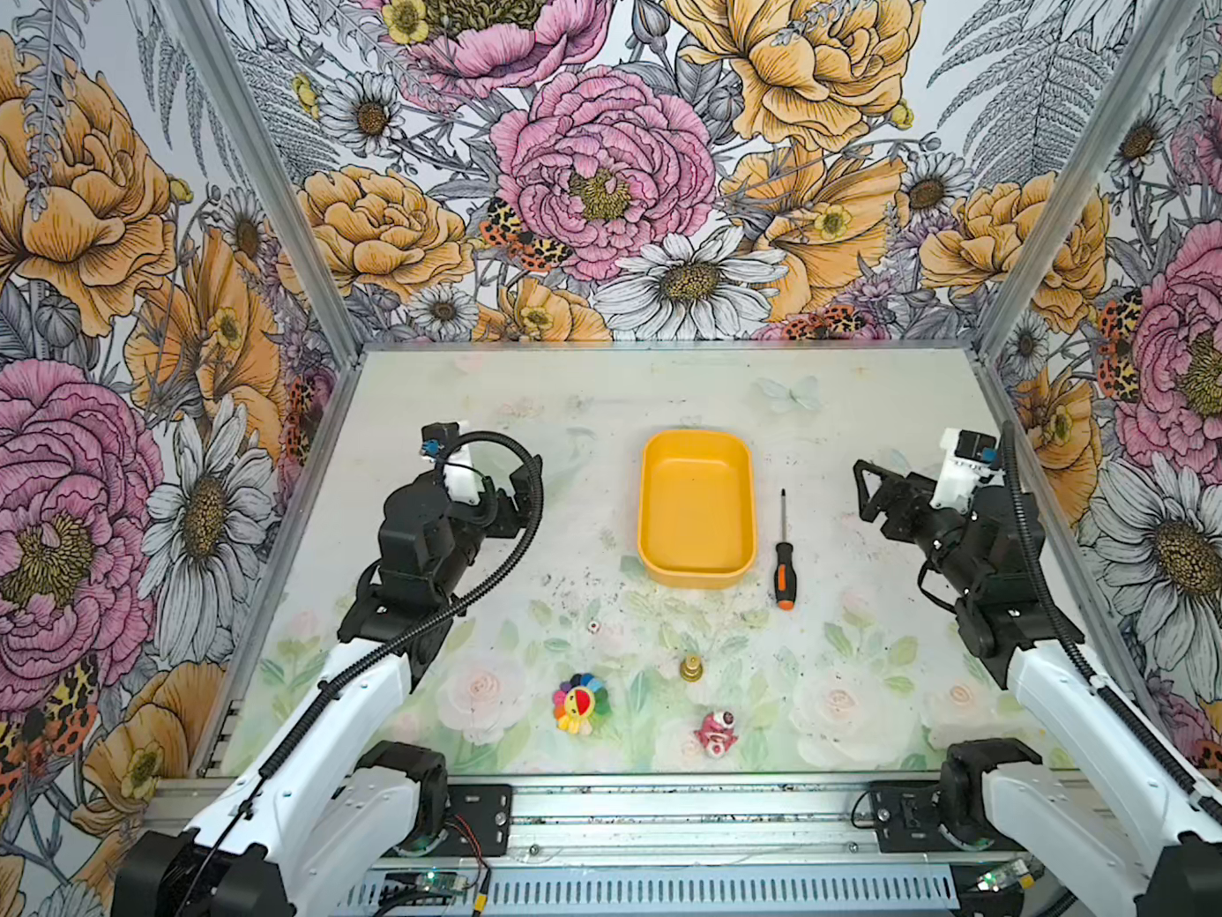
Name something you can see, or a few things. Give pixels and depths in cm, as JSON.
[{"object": "rainbow flower toy", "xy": [581, 703], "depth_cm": 82.3}, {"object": "pink figurine toy", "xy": [717, 736], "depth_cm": 77.4}]
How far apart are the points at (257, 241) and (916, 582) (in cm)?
100.5
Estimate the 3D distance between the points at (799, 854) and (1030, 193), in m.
0.981
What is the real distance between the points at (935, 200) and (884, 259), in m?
0.122
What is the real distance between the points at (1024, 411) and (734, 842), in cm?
86.4
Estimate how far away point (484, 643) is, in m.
0.884
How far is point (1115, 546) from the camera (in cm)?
95.7
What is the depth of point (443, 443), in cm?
68.1
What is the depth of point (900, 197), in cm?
104.6
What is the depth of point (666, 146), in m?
0.983
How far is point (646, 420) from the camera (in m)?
1.140
